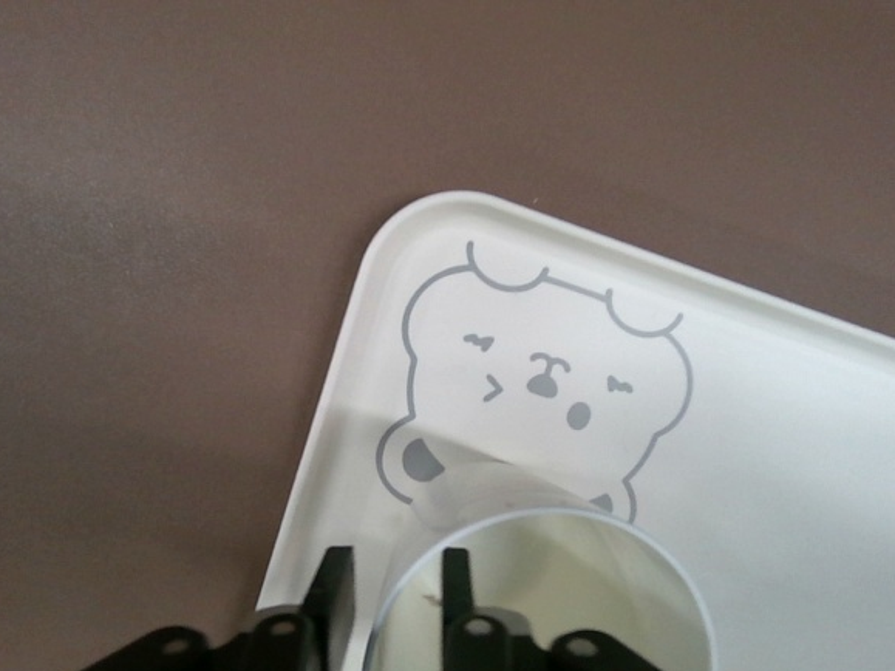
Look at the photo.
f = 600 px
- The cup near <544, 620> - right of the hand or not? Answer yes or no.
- yes
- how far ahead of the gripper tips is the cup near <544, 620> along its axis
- 0.03 metres
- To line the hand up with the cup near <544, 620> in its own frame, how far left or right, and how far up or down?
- 0.05 metres right, 0.02 metres down
